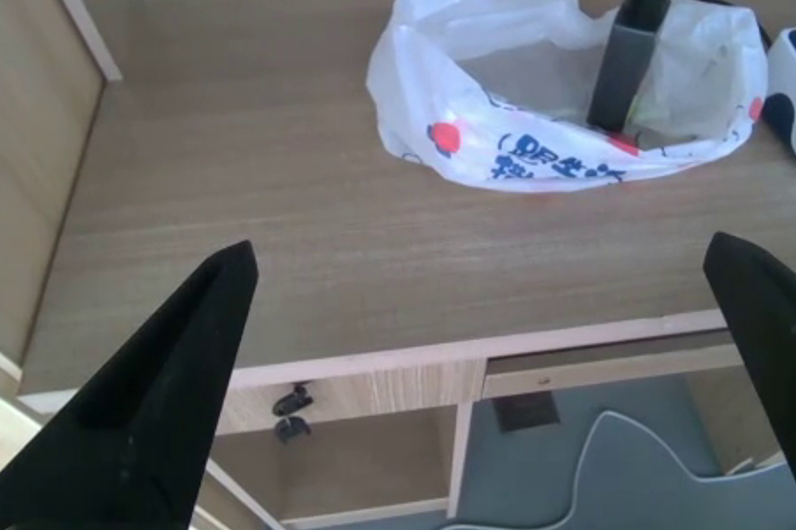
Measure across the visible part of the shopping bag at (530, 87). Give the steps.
True size ≈ 30.3 cm
Edge pixels: (367, 72), (759, 110)
Apparent size = √((759 − 367)² + (110 − 72)²) = 394 px
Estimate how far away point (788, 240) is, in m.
0.447
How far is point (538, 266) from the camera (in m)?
0.430
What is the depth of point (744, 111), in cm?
42.4
